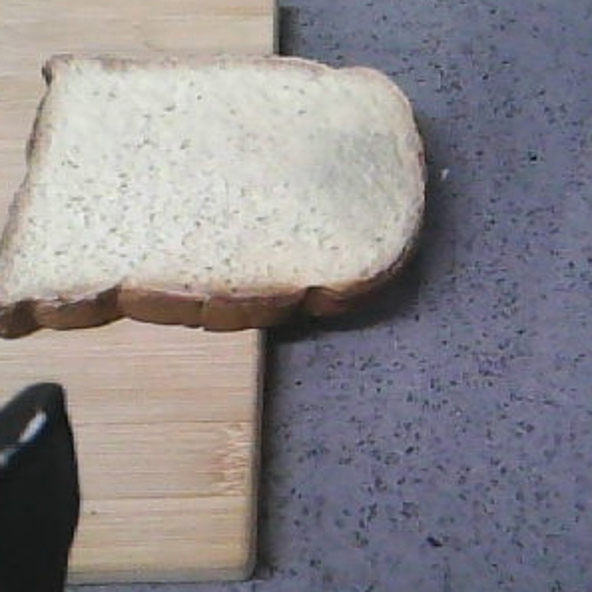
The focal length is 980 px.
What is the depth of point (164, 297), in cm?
30.5
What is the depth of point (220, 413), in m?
0.298
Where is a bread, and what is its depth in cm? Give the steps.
Position in the image: (202, 192)
Edges: (16, 196), (423, 196)
Size in the image = 423 − 16 = 407 px
True size ≈ 13.6 cm
Distance from the camera = focal length × true size / size in the image = 980 × 13.6 / 407 = 32.7 cm
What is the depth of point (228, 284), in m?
0.306
